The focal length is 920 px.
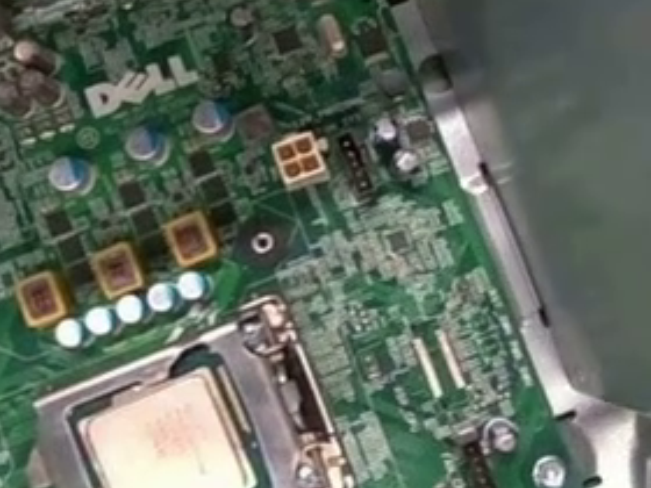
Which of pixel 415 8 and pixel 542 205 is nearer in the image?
pixel 542 205

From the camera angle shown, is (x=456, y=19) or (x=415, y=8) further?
(x=415, y=8)

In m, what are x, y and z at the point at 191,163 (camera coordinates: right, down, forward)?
(-0.032, -0.019, 0.225)

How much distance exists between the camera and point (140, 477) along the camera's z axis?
21.3 cm

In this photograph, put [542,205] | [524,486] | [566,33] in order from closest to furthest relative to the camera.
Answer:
[566,33], [542,205], [524,486]

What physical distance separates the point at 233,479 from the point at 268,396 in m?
0.02

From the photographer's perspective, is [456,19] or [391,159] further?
[391,159]

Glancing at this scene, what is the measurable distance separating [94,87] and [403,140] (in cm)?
7.6

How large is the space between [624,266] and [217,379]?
0.10 meters

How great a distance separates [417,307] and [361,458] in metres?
0.04

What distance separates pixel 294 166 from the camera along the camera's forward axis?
21.6cm

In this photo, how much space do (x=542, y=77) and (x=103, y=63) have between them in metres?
0.12

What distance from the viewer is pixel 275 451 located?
213mm

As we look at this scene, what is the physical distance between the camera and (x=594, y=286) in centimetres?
17.5

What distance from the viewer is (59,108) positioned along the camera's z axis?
0.23 meters

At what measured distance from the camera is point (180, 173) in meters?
0.23

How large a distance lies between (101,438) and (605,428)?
122 millimetres

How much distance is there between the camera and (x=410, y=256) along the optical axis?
22.2 centimetres

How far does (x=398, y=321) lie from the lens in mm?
221

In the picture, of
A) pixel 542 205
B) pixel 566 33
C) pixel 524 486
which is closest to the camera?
pixel 566 33

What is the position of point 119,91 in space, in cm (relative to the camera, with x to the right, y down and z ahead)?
(-4.9, -3.7, 22.8)

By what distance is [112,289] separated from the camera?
0.22 meters

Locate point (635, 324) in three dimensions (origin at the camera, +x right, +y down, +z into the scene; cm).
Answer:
(5.4, 1.4, 15.5)
